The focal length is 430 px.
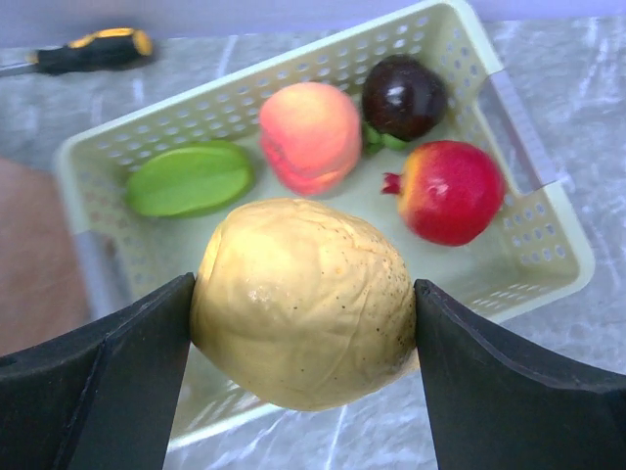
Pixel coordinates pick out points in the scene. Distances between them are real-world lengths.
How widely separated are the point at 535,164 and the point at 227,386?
10.69 inches

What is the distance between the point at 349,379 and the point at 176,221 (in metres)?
0.268

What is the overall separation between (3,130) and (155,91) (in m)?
0.141

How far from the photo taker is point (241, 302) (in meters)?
0.117

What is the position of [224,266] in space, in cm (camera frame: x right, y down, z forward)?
(-2.6, 0.9, 12.3)

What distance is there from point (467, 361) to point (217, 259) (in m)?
0.074

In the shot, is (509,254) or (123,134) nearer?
(123,134)

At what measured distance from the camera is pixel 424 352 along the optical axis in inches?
5.09

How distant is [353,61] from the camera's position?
0.307 m

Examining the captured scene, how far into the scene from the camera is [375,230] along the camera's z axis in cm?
13.5

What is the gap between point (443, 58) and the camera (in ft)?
1.012

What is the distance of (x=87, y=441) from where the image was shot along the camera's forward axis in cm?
7.9

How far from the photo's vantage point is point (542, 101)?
349 mm

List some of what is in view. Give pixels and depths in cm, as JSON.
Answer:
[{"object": "dark purple fruit", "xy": [403, 96], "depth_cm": 29.5}, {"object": "pale green basket", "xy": [534, 240], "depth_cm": 28.6}, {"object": "red pomegranate", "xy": [451, 191], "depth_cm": 27.5}]

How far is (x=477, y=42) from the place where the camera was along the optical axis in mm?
275

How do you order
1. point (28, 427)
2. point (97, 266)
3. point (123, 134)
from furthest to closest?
point (123, 134) > point (97, 266) > point (28, 427)

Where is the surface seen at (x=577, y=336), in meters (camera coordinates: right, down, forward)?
(0.203, 0.078, 0.320)

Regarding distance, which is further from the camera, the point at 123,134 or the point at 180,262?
the point at 180,262
